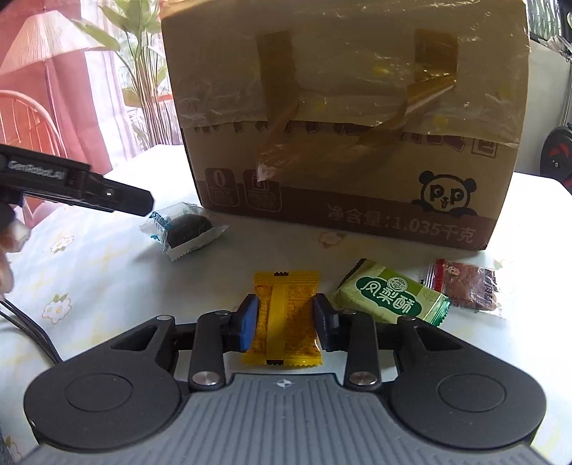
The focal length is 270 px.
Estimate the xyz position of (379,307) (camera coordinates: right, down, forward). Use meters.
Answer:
(0.054, 0.041, 0.143)

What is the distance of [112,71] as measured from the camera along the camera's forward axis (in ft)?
1.458

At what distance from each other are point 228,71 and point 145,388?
0.209 meters

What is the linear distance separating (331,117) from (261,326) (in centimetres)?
14.0

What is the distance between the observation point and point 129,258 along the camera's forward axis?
23.0 centimetres

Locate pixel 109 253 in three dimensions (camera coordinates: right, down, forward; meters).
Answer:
(-0.187, 0.018, 0.240)

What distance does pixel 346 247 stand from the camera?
0.214m

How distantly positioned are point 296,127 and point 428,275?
5.74 inches

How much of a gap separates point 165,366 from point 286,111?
0.175m

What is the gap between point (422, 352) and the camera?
6.3 centimetres

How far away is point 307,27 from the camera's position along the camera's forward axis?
13.5cm

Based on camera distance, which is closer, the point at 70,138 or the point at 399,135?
the point at 399,135

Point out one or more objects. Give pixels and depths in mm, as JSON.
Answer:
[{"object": "taped cardboard box", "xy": [343, 118], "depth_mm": 166}, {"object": "green pastry packet", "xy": [391, 297], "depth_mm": 147}, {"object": "small red packet", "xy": [464, 288], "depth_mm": 157}, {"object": "yellow snack packet", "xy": [284, 318], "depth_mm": 124}]

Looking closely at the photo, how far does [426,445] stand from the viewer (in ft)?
0.110

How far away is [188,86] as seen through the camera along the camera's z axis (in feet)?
0.649

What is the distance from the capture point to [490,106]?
0.120m

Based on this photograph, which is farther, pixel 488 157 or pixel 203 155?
pixel 203 155

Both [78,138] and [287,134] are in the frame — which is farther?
[78,138]
